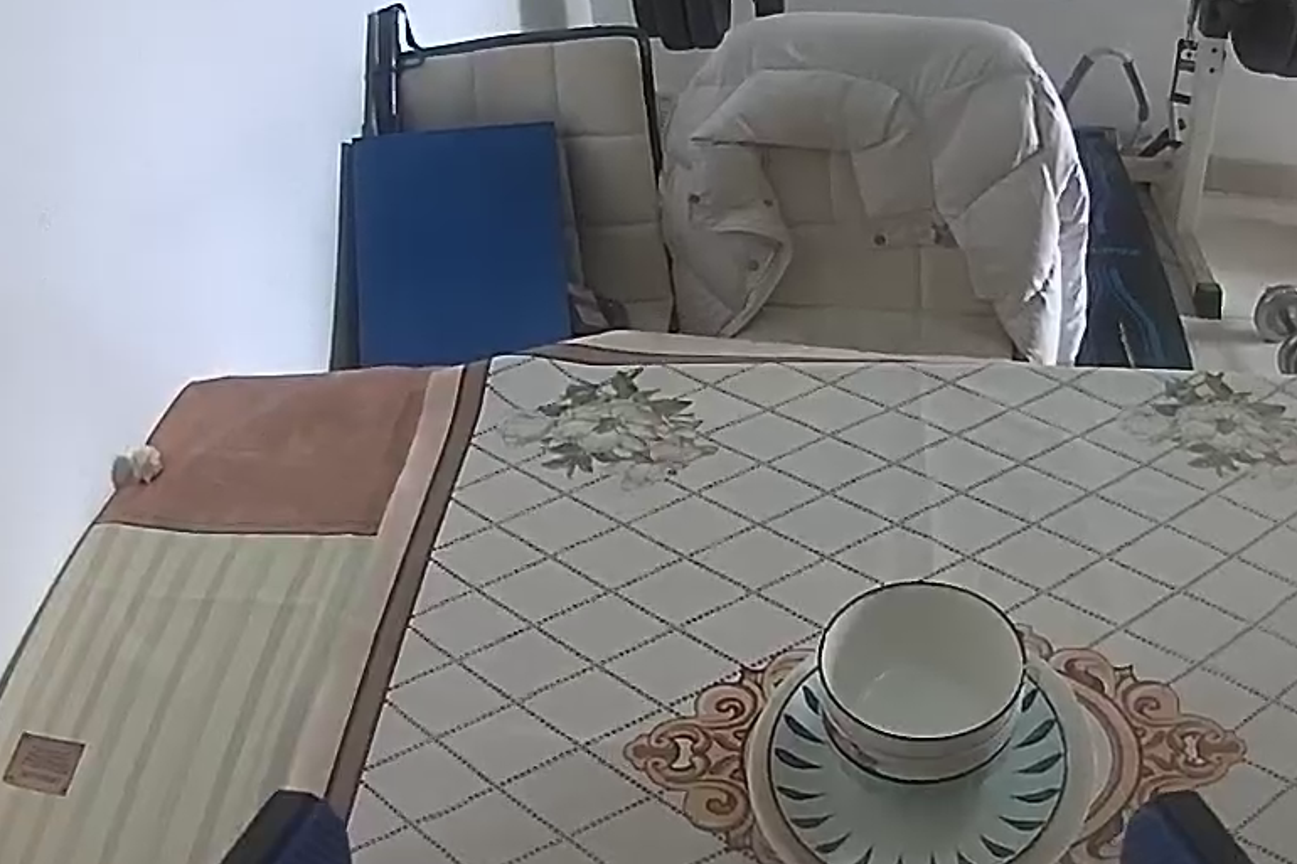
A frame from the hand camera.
width across the top white bowl ... 11.1 cm
